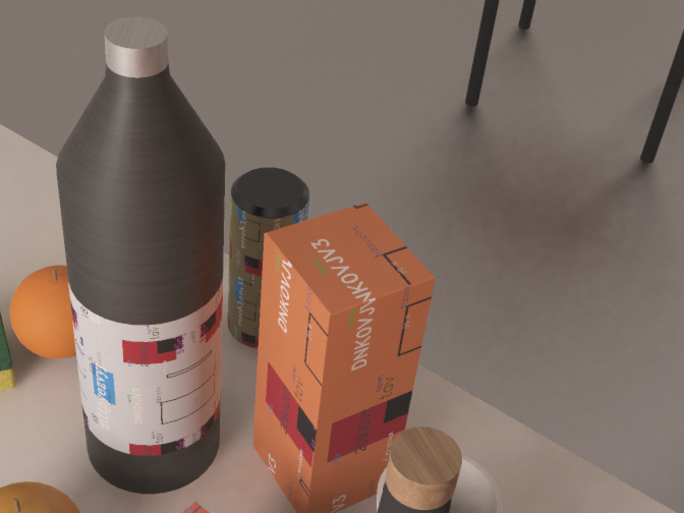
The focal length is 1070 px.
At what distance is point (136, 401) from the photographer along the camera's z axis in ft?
2.060

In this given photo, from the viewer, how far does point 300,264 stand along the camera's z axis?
0.581 m

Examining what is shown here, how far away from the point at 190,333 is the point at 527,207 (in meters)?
1.475

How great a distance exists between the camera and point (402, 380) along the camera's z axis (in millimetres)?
631

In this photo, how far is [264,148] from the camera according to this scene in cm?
207.3

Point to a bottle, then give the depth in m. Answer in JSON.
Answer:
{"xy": [145, 268], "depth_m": 0.558}

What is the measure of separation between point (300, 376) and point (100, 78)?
171.2 centimetres

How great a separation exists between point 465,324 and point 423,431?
4.334 feet

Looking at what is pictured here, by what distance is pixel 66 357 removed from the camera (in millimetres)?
752

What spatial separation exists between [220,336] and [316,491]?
0.370 feet

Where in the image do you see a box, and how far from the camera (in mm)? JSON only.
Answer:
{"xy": [336, 354], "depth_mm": 579}

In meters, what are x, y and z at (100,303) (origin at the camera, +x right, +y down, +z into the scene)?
(-0.131, 0.026, 0.581)

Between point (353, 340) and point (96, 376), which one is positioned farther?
point (96, 376)

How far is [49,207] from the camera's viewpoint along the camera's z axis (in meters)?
0.890

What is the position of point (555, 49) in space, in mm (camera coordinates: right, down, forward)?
(492, -477, 2459)

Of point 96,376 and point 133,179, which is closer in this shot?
point 133,179

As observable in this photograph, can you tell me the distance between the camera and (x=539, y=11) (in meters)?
2.588

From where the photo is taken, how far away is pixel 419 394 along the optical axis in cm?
77.2
